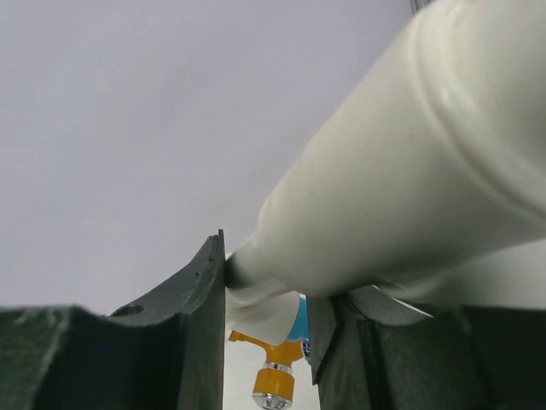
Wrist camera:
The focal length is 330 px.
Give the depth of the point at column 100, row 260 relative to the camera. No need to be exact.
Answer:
The estimated depth of the point at column 100, row 260 from the camera is 604 millimetres.
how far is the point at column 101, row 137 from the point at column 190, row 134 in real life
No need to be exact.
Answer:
Measured point to point, the point at column 190, row 134 and the point at column 101, row 137 are 129 millimetres apart.
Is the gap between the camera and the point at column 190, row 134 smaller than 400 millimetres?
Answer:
no
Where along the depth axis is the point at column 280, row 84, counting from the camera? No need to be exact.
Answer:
The point at column 280, row 84 is at a depth of 546 millimetres.
